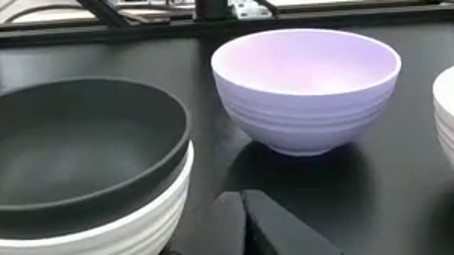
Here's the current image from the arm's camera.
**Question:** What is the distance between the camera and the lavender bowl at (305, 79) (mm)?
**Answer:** 451

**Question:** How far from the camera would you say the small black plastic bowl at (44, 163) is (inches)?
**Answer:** 12.9

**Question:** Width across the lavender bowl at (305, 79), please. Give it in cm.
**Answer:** 12.3

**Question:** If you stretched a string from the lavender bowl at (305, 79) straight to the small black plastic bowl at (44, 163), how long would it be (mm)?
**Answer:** 248

